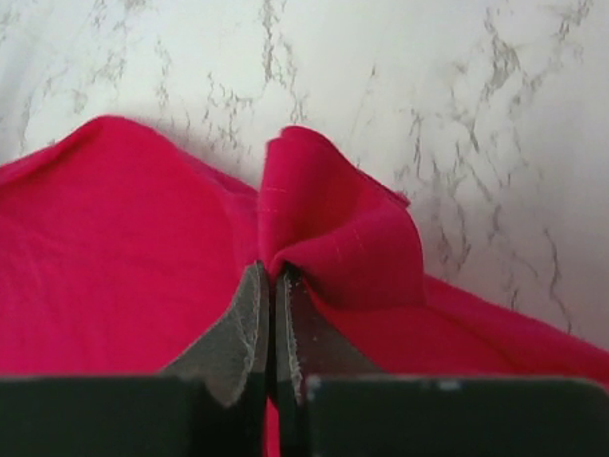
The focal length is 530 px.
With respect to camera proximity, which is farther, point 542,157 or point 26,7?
point 26,7

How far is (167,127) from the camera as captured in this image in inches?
14.81

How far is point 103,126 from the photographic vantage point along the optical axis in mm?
409

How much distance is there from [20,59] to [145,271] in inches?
13.17

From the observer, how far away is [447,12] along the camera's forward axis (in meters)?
0.287

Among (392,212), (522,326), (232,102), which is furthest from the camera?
(232,102)

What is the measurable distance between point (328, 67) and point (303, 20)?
4.7cm

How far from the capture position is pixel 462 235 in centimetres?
24.9

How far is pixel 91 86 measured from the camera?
1.457 ft

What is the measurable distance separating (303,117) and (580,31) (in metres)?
0.150

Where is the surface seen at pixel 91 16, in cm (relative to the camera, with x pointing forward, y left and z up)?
(47.8, 20.2, 20.1)

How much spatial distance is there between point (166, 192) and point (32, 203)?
15.9 cm

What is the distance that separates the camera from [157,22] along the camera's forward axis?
42.2 centimetres

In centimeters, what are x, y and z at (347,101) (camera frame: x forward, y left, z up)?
(30.3, -2.5, 7.4)

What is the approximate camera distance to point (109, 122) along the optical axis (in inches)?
16.05

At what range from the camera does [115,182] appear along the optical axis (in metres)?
0.387

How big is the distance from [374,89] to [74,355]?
0.266 metres

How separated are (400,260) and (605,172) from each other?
0.119 metres

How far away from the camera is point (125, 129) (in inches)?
15.62

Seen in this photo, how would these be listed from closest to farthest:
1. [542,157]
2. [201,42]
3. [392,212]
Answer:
[392,212] → [542,157] → [201,42]

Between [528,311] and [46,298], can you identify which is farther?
[46,298]

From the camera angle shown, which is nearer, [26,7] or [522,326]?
[522,326]

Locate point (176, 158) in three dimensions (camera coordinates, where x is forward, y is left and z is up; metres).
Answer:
(0.358, 0.089, 0.048)
